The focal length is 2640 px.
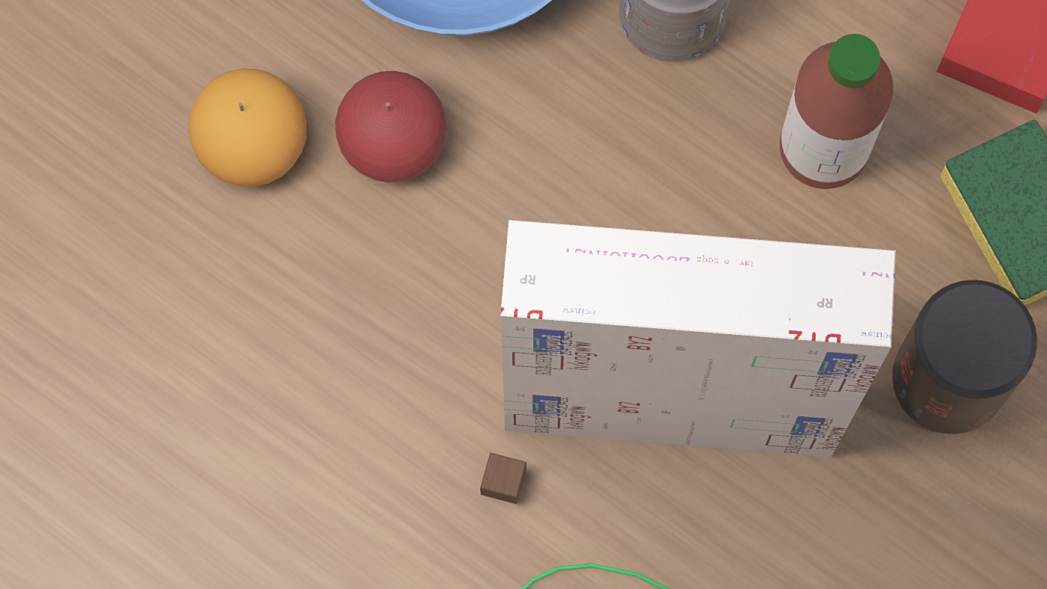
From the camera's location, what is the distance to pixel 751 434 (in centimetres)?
163.9

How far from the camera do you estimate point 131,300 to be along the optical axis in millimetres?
1712

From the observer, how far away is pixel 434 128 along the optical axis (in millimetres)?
1686

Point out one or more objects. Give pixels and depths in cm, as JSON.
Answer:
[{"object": "box", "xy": [690, 336], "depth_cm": 141.8}, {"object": "bottle", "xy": [836, 112], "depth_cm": 160.8}]

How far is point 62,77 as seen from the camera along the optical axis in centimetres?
175.2

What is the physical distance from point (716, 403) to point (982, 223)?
9.79 inches

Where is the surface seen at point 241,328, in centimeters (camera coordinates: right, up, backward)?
(-18.2, -2.2, -170.7)

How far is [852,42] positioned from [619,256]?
0.834ft

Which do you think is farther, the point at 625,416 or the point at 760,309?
the point at 625,416

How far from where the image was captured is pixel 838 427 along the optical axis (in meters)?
1.599

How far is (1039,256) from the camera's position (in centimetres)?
168.9

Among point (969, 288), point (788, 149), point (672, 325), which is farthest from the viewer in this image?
point (788, 149)

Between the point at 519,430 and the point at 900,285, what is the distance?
0.873ft

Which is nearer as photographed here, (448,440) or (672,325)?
(672,325)

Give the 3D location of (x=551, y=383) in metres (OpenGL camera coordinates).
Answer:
(0.016, -0.052, -1.549)

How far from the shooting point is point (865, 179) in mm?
1733

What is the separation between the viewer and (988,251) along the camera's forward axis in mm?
1705

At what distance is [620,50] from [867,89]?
219mm
